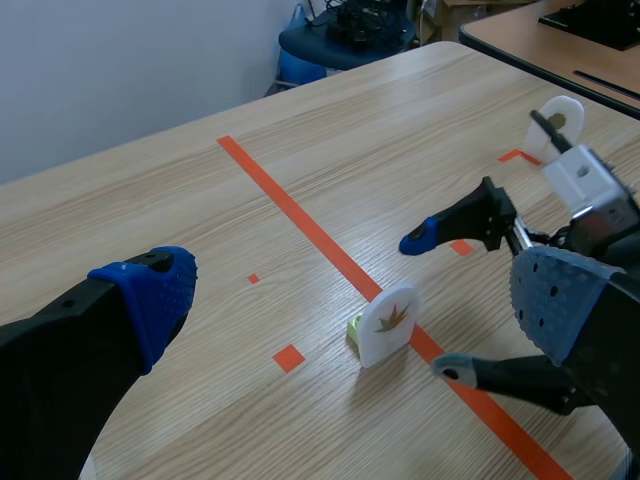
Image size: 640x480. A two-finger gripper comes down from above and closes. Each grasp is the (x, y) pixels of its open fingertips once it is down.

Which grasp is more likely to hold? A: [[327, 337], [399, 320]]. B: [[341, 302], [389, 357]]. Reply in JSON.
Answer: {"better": "B", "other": "finger_hits_object"}

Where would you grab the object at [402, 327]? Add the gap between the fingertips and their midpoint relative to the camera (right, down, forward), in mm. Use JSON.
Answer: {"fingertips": [[338, 318], [435, 310]], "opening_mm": 73, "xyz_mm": [47, 50, 293]}

